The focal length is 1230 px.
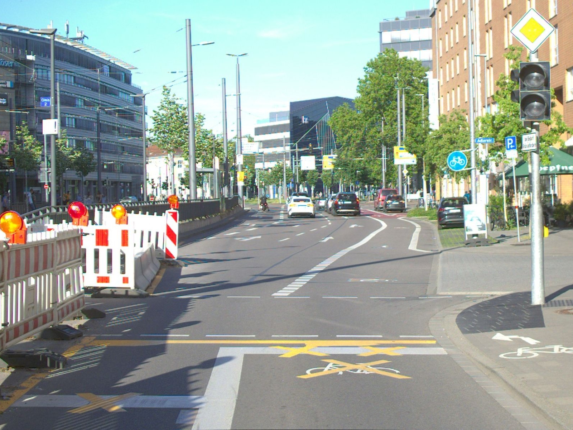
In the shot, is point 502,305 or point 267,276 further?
point 267,276

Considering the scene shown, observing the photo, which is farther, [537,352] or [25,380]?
[537,352]

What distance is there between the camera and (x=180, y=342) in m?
12.6

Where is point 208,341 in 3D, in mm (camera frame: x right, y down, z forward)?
(-812, 1311, 12805)

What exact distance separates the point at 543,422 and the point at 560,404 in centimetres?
28

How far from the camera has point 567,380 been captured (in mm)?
9557

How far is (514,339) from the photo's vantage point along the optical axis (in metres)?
12.6

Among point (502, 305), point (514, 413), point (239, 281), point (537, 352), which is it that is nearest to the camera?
point (514, 413)

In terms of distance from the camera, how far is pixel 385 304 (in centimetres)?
1725

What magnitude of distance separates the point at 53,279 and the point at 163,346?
4.26 feet

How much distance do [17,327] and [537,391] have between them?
4.59m

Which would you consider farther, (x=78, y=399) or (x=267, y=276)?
(x=267, y=276)

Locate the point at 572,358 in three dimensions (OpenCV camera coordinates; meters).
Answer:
(2.55, 1.27, 10.91)

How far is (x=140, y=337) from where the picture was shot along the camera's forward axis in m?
13.1

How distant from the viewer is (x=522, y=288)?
758 inches

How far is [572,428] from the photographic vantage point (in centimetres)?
769

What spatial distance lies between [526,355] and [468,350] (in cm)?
92

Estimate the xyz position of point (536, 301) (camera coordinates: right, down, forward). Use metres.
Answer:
(3.38, 1.17, 16.60)

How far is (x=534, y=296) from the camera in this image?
57.2 ft

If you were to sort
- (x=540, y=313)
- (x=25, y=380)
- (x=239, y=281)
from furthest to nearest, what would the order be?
(x=239, y=281) > (x=540, y=313) > (x=25, y=380)

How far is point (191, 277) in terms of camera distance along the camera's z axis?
894 inches

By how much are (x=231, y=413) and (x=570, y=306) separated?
8073mm

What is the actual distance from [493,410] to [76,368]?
3.88 m
